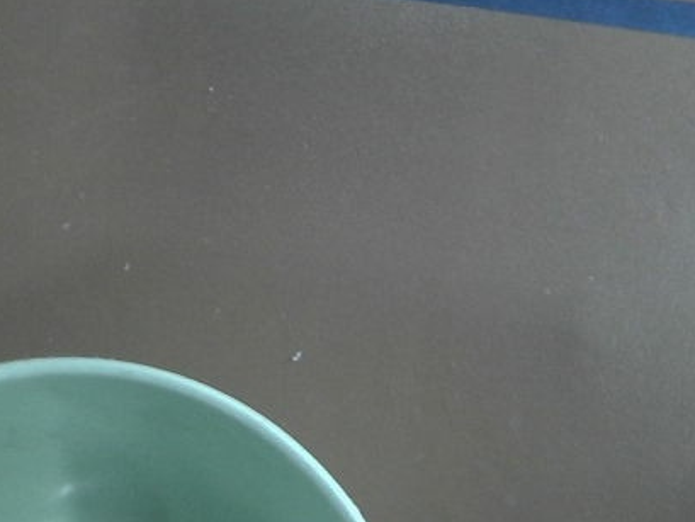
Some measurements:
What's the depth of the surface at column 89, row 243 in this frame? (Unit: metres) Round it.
~0.20 metres
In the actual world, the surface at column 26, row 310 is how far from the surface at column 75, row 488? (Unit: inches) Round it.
~2 inches
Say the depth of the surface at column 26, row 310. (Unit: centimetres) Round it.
~20 centimetres
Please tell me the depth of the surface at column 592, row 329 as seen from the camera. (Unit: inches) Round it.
~8 inches
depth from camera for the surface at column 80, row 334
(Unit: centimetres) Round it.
~20 centimetres
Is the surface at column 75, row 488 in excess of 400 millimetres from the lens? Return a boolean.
false
